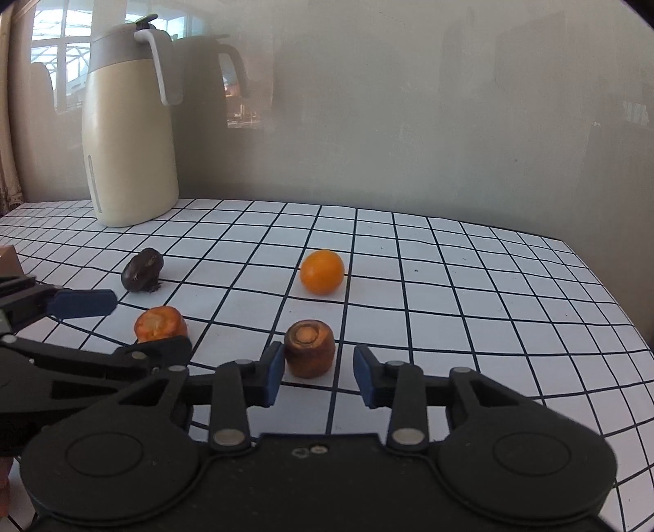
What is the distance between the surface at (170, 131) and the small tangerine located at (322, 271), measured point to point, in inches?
11.7in

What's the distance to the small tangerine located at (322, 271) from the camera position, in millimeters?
225mm

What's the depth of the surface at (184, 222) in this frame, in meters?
0.347m

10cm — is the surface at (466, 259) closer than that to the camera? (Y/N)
N

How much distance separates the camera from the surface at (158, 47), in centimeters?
22.6cm

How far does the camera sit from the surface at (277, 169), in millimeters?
412mm

